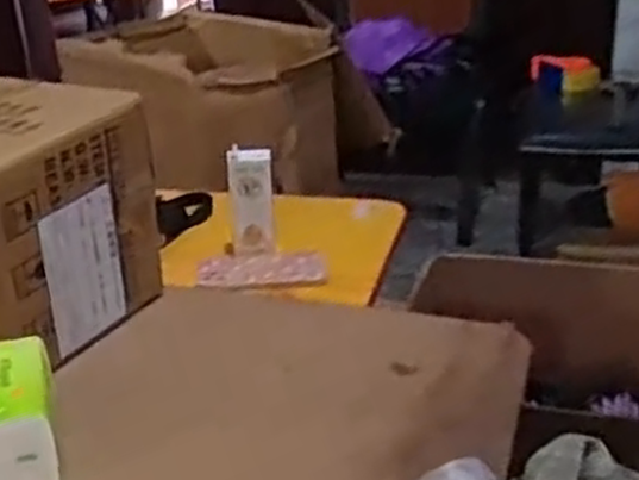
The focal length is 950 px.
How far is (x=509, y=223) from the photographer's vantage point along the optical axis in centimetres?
222.8

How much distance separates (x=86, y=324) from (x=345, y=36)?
1.490 m

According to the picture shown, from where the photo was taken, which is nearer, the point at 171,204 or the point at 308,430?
the point at 308,430

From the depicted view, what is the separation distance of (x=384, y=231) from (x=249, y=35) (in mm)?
1090

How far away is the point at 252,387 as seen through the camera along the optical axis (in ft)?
2.878

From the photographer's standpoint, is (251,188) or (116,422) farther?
(251,188)

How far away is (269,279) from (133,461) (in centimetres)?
33.1

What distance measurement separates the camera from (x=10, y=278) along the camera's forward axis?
2.770 feet

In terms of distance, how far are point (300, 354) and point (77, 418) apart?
0.717 ft

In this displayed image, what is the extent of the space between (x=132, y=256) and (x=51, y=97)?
0.609ft

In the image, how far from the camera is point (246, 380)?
888 mm

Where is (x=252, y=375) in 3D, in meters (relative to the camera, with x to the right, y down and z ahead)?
(-0.064, 0.129, 0.894)

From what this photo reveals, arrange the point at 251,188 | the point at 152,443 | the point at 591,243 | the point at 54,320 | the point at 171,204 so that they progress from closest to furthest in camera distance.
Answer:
the point at 152,443 → the point at 54,320 → the point at 251,188 → the point at 171,204 → the point at 591,243

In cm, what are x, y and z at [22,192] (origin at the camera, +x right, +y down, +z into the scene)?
(-26.8, -4.4, 82.8)

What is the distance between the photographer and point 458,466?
607 millimetres

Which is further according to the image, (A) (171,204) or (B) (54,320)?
(A) (171,204)

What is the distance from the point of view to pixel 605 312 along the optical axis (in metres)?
1.315

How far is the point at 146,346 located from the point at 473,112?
1438 mm

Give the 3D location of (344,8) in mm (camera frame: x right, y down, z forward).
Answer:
(56, -581, 2450)

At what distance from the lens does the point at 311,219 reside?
132.8 centimetres

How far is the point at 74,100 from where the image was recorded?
0.907 metres

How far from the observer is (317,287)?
1.071 meters

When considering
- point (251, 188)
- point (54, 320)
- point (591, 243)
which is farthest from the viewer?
point (591, 243)
